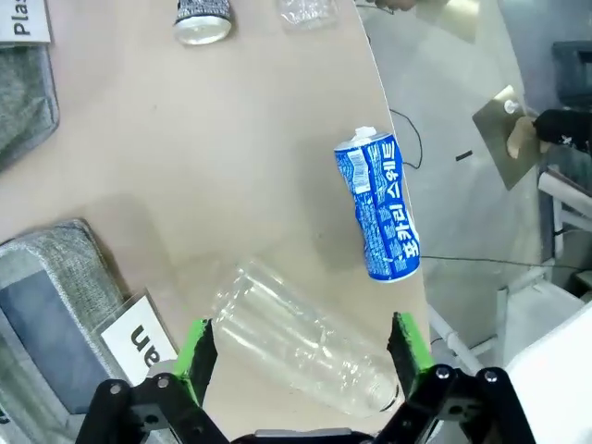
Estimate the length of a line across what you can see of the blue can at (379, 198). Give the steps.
Actual size ≈ 13.5 cm
Edges: (360, 129), (402, 277)
Size in pixels = √((402 − 360)² + (277 − 129)²) = 154 px
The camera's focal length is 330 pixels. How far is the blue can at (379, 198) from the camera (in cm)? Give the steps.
Depth = focal length × actual size / size in pixels = 330 × 13.5 / 154 = 28.9 cm
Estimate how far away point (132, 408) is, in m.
0.083
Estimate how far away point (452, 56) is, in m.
1.104
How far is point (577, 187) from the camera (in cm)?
110.8
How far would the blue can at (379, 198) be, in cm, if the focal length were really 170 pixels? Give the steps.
Depth = focal length × actual size / size in pixels = 170 × 13.5 / 154 = 14.9 cm
